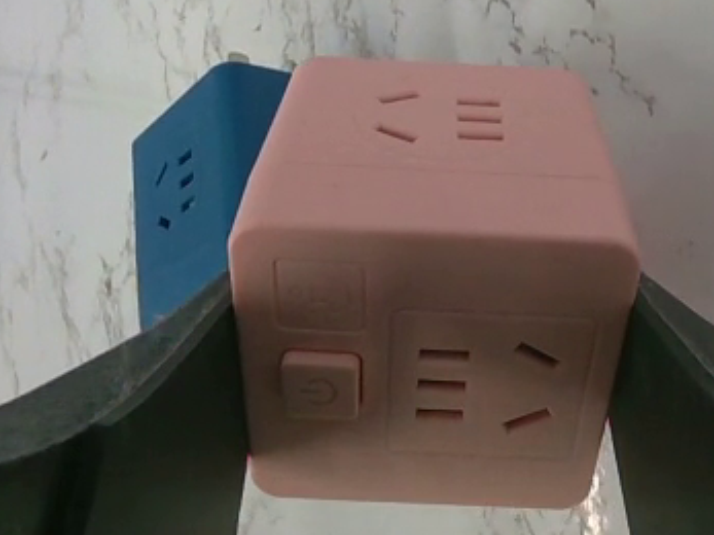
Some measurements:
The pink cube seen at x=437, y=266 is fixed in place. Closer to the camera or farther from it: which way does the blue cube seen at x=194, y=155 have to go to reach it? Closer
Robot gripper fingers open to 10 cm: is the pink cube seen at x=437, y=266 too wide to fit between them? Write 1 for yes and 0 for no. 0
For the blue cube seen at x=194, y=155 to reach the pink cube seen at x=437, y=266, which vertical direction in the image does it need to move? Down
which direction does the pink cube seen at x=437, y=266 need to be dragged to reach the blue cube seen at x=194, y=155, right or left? Left
